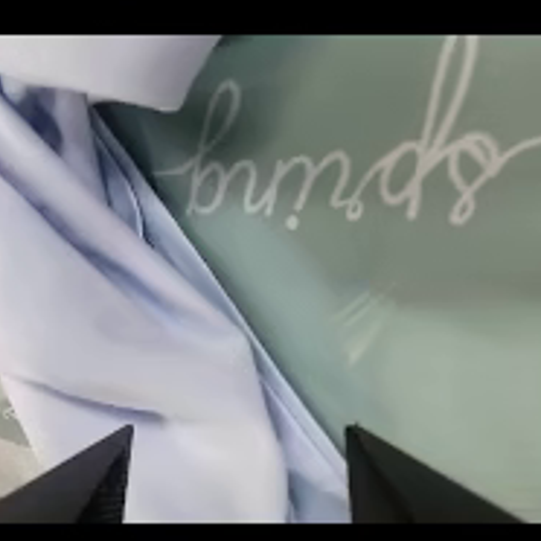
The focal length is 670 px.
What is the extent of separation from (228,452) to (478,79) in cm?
15.1

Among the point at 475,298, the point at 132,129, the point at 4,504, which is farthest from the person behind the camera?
the point at 132,129

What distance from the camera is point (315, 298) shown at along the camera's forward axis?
0.646 ft

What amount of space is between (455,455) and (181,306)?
9.8cm

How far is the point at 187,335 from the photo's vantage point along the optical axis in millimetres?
228

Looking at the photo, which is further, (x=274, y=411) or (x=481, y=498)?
(x=274, y=411)

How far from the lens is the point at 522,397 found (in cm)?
17.1

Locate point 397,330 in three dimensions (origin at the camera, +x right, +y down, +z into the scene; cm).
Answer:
(3.5, 1.6, 18.5)

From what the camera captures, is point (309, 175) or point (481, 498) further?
point (309, 175)

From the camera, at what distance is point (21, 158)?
0.212 metres

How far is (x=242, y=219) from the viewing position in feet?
0.663

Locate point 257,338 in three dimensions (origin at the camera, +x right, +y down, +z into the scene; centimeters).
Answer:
(-0.4, 2.2, 21.7)

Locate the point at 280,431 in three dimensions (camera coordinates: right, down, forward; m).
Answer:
(0.004, 0.056, 0.228)

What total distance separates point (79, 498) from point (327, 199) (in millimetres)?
99

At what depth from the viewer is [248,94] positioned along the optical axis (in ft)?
0.607

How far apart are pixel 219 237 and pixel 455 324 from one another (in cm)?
7.7

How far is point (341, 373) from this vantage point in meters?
0.202

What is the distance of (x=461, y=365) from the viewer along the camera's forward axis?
178 millimetres

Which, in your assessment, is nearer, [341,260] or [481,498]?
[481,498]

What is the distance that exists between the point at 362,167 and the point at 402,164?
0.011 meters

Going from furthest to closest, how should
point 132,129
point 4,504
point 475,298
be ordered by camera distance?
point 132,129 > point 475,298 > point 4,504

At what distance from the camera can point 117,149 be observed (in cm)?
21.9
